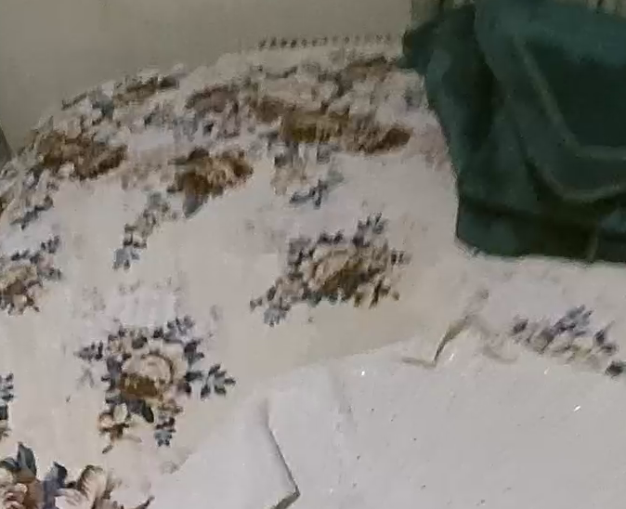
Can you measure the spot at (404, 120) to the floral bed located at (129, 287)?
637 mm
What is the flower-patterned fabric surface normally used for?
It looks like a bed or cushioned seat, which is normally used for resting on.
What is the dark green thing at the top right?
It appears to be a piece of dark green fabric, perhaps a garment or a bag.
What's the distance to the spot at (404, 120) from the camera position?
1143 mm
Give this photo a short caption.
A dark green fabric item rests on a cream floral surface beside a plain white sheet-like material.
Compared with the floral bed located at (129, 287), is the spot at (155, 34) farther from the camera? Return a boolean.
True
